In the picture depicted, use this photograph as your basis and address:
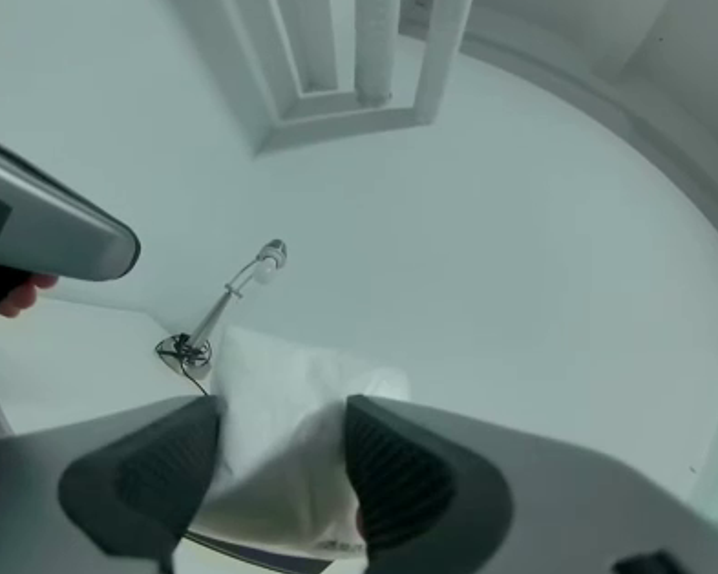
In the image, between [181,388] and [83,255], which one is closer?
[83,255]

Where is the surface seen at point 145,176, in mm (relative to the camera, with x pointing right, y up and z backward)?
(-522, 280, -517)

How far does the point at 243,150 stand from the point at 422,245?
675 mm

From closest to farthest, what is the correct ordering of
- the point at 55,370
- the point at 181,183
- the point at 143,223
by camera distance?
the point at 55,370 < the point at 143,223 < the point at 181,183

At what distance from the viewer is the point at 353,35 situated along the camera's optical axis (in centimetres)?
75.8

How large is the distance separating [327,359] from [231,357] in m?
0.044

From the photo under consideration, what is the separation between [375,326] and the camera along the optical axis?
79.5cm

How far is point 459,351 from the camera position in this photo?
0.790 m

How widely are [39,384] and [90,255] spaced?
0.401 m

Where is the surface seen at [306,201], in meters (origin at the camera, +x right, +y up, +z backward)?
(-0.164, 0.278, -0.864)

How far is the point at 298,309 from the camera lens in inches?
31.35

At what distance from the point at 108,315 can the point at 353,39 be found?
1.197 meters

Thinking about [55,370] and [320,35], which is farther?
[320,35]

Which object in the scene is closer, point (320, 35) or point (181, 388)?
point (181, 388)

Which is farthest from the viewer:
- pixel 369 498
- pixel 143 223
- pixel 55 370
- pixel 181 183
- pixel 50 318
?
pixel 181 183

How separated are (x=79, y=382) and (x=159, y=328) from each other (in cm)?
45.8

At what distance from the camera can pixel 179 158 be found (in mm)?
594

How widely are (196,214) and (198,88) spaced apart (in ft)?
1.284

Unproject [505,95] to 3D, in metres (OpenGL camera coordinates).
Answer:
(0.641, 0.736, -0.979)

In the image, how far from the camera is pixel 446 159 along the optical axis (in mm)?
905

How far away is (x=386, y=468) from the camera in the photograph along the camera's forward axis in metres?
0.089

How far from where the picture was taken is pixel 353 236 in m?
0.843

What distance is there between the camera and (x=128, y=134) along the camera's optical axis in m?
0.421
